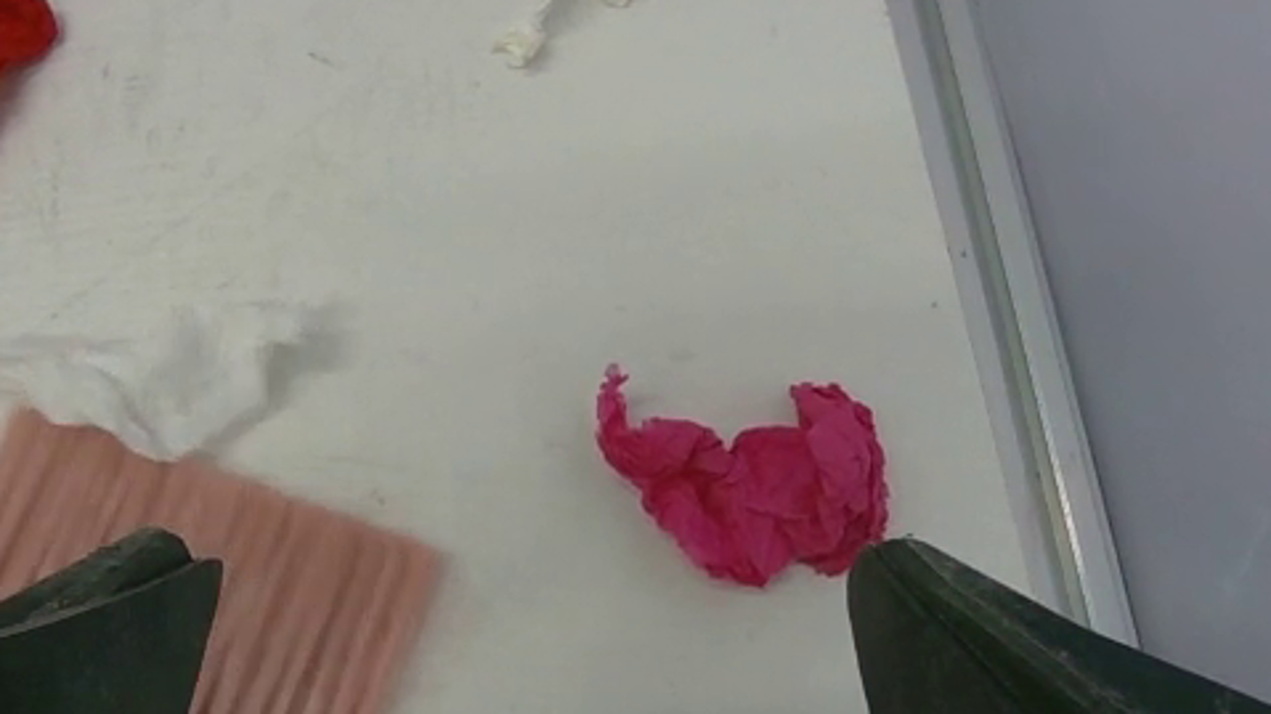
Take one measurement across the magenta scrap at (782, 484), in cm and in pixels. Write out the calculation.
Actual span ≈ 7.4 cm
Endpoints: (613, 469), (888, 495)
Span in pixels = √((888 - 613)² + (495 - 469)²) = 276 px
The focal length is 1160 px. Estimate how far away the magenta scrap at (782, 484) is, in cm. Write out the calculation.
Distance from the camera = focal length × actual span / span in pixels = 1160 × 7.4 / 276 = 31.1 cm
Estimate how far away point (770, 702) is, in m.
0.31
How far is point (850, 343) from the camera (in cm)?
33.4
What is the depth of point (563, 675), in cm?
30.3
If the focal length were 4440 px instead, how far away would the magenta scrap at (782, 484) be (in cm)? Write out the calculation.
Distance from the camera = focal length × actual span / span in pixels = 4440 × 7.4 / 276 = 119.0 cm
